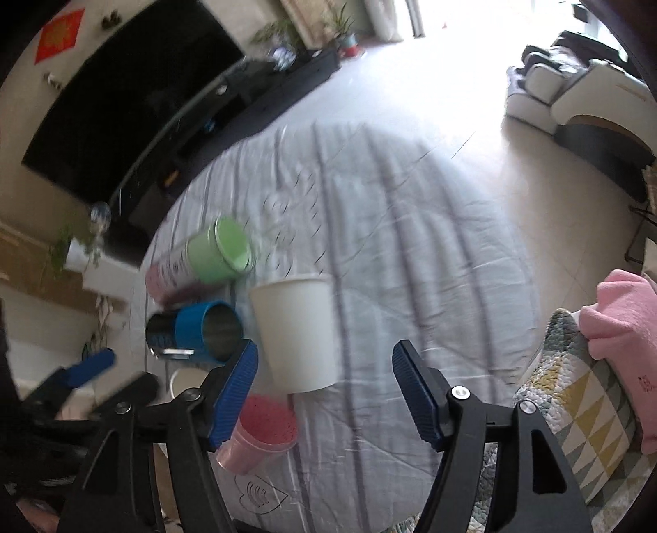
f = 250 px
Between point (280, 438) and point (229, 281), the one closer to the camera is point (280, 438).
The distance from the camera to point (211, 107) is one hundred sixteen centimetres.
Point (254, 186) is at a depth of thirty-two centimetres.
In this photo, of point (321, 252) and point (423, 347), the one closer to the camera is point (423, 347).
